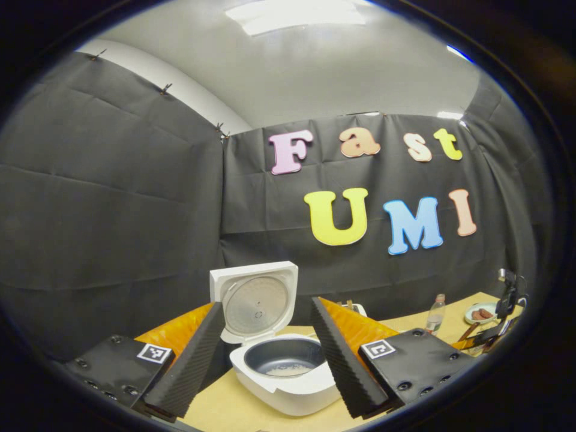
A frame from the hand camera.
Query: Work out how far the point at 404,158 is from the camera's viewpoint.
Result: The camera is separated from the point at 404,158 by 101 centimetres.
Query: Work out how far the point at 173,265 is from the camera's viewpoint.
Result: The camera is separated from the point at 173,265 by 78 centimetres.
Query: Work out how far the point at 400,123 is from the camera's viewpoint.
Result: The camera is separated from the point at 400,123 by 108 centimetres.
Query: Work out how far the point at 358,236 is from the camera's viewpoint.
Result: The camera is separated from the point at 358,236 by 96 centimetres.
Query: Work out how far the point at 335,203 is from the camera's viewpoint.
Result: The camera is separated from the point at 335,203 by 105 centimetres.
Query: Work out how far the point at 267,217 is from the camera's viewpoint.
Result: The camera is separated from the point at 267,217 by 114 centimetres.
